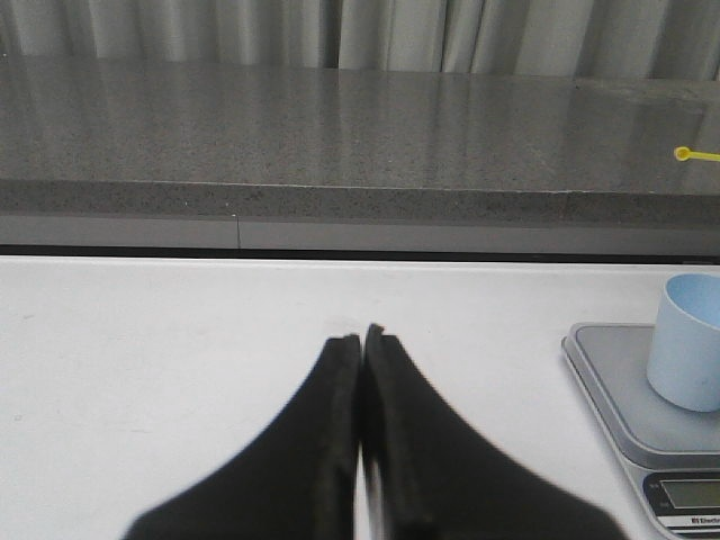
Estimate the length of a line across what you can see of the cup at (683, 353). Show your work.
Actual span ≈ 9.9 cm
Opposite edges: (683, 275), (683, 407)
Apparent span = 407 - 275 = 132 px
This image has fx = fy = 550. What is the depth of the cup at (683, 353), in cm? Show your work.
Distance = focal length * actual span / apparent span = 550 * 9.9 / 132 = 41.2 cm
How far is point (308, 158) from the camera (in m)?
0.688
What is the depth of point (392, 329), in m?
0.551
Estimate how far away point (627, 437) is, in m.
0.400
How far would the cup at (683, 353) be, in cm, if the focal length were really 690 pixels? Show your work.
Distance = focal length * actual span / apparent span = 690 * 9.9 / 132 = 51.8 cm
